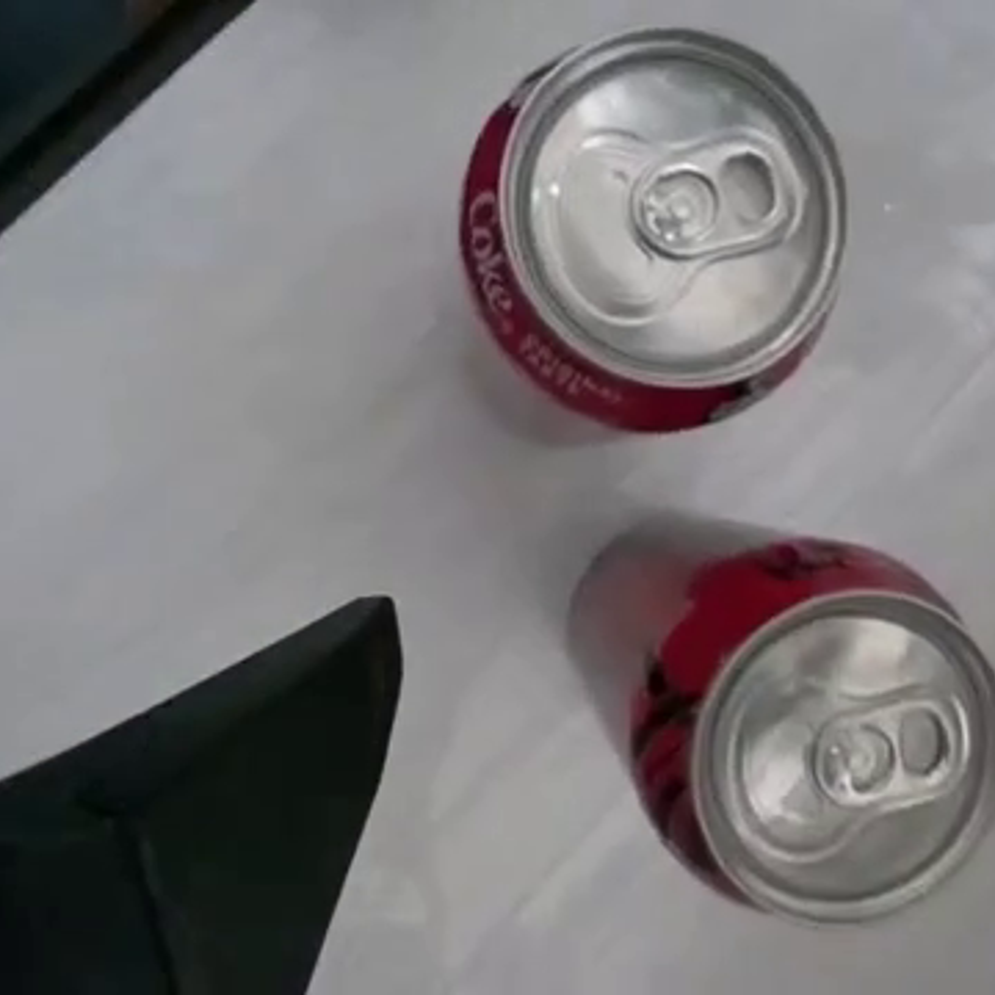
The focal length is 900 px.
The alignment correction needed for the can located at column 650, row 222 in the end effector's frame is 0.007 metres to the left and 0.046 metres up.
The range from the camera to the can located at column 650, row 222 is 0.141 metres.
